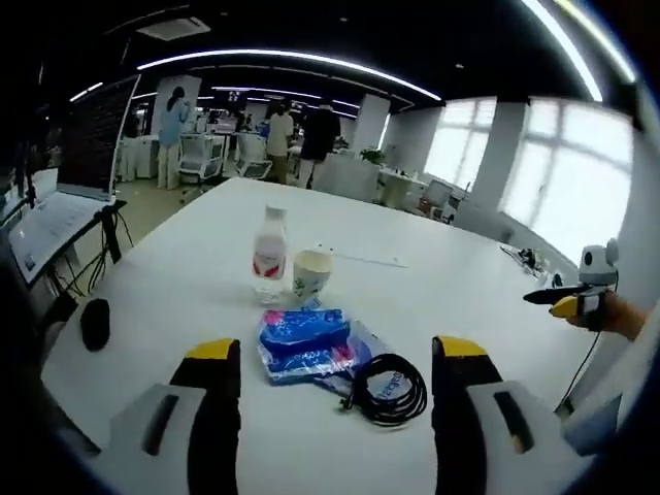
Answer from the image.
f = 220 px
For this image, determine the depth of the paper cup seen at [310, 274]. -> 14.0 in.
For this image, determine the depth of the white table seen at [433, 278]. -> 23.4 in.
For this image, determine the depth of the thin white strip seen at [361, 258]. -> 23.5 in.
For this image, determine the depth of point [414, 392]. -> 9.3 in.
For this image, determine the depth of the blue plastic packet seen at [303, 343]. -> 10.7 in.
